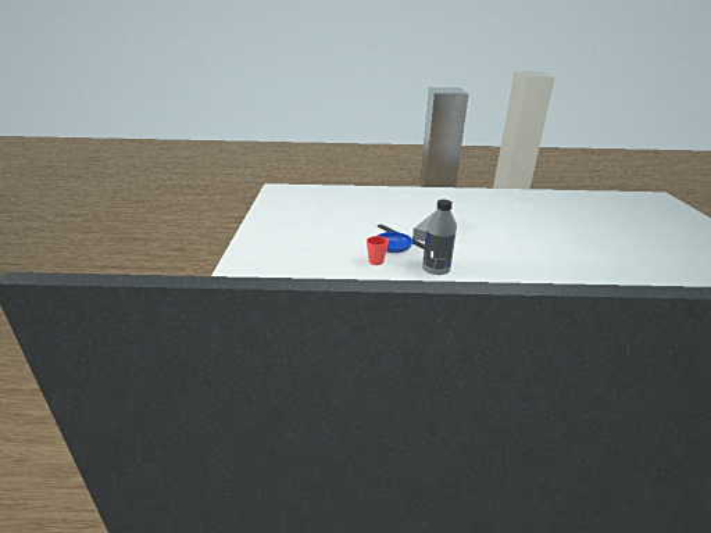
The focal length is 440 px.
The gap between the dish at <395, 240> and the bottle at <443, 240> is 52 mm.
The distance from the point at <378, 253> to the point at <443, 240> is 140 mm.
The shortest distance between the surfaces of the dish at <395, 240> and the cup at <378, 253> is 18 mm.
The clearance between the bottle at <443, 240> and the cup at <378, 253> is 77 mm.
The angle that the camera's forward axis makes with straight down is 60°.
